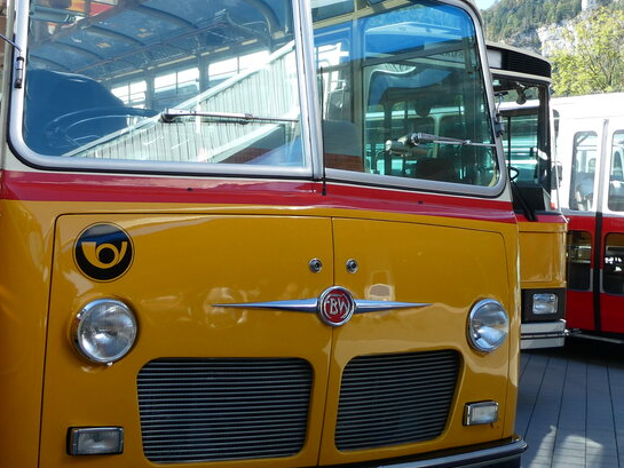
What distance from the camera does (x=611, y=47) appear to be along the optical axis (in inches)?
2424

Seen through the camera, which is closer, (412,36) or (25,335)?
(25,335)

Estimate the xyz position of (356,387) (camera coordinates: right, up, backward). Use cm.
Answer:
(17, -59, -417)

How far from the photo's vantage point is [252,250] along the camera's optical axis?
12.9 ft

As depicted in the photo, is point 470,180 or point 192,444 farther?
point 470,180

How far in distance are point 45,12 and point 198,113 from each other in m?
0.70

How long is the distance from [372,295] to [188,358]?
0.78 meters

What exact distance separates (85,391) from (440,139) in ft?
6.58

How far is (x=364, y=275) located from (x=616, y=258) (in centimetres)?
789

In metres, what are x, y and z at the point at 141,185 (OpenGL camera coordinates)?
(-0.62, 0.18, -3.83)

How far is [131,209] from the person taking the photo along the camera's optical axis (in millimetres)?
3774

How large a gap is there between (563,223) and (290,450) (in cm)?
533

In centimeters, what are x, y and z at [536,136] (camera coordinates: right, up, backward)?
(214, 94, -1018)

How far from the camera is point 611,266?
37.7 feet

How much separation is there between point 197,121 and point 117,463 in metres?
1.31

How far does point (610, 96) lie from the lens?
468 inches

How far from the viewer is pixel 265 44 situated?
425cm

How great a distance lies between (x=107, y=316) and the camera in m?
3.68

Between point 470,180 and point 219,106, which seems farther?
point 470,180

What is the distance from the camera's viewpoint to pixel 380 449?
4.29 m

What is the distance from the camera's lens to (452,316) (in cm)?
445
